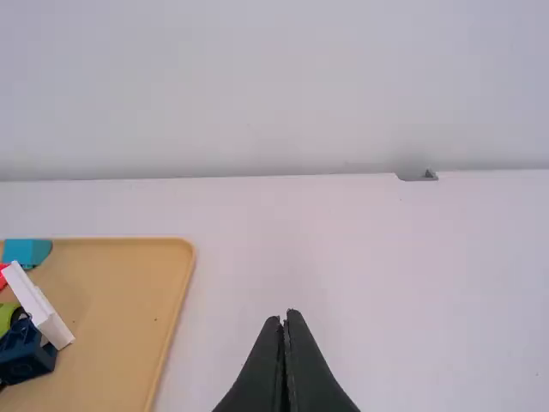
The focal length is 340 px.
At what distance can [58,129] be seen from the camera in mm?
535

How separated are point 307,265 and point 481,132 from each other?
1.370 feet

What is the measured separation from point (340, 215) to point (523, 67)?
37.7 cm

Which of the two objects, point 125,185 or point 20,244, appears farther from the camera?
point 125,185

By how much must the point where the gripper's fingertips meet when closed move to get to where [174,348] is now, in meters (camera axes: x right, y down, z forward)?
(-0.095, 0.089, 0.200)

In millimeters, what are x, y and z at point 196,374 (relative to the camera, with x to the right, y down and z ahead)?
(-70, 137, 275)

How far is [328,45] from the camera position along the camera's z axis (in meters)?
0.487

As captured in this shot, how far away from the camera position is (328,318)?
32.2 centimetres

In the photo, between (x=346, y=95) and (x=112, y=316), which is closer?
(x=112, y=316)

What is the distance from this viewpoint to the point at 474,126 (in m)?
0.567

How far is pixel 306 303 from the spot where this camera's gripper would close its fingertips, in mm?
252

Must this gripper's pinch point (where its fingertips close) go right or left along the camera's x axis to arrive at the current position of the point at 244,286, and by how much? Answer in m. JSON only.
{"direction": "left", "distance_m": 0.040}

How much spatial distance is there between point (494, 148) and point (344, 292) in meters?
0.440

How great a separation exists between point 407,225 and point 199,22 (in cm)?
39.9

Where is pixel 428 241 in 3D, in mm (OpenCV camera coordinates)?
(185, 41, 421)

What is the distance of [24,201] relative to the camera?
50.1 cm

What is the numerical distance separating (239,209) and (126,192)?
188mm

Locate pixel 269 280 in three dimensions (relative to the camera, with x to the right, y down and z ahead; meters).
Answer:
(-0.013, 0.077, 0.365)

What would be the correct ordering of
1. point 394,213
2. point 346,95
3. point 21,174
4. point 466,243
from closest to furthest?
point 466,243 < point 394,213 < point 346,95 < point 21,174

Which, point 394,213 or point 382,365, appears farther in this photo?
point 394,213

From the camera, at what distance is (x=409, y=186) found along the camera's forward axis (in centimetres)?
53.7

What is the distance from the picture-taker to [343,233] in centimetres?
43.3

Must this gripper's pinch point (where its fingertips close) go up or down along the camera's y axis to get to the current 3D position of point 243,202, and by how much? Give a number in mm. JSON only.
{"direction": "up", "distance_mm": 45}

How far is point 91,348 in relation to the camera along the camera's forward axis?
292 millimetres

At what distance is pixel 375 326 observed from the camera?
31.5 centimetres

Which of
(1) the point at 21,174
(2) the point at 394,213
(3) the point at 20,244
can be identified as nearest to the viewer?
(3) the point at 20,244

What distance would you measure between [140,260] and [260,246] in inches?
5.54
